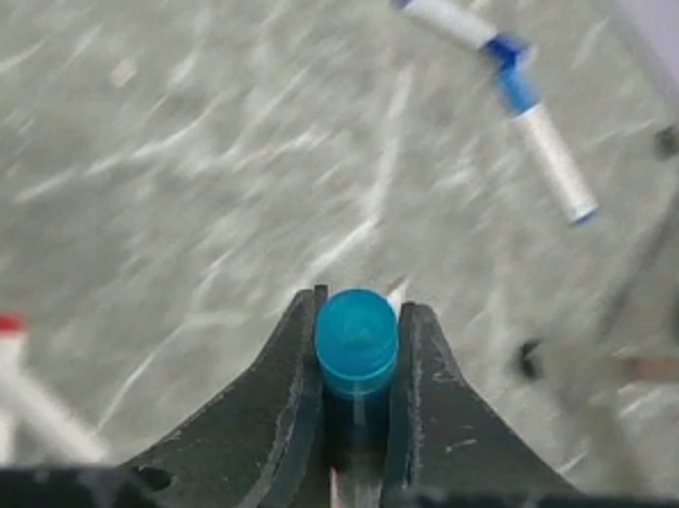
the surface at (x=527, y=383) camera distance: 20.8 inches.
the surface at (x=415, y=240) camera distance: 18.4 inches.
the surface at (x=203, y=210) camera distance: 14.8 inches.
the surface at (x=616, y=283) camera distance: 24.3 inches.
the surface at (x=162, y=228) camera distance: 14.2 inches.
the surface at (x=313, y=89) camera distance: 16.7 inches.
